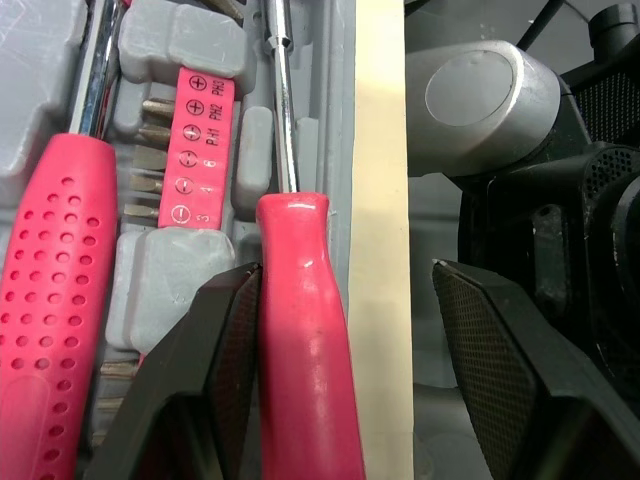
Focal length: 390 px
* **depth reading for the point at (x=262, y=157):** 11.1 cm
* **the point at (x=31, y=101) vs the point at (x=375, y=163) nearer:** the point at (x=31, y=101)
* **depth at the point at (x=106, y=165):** 10.0 cm
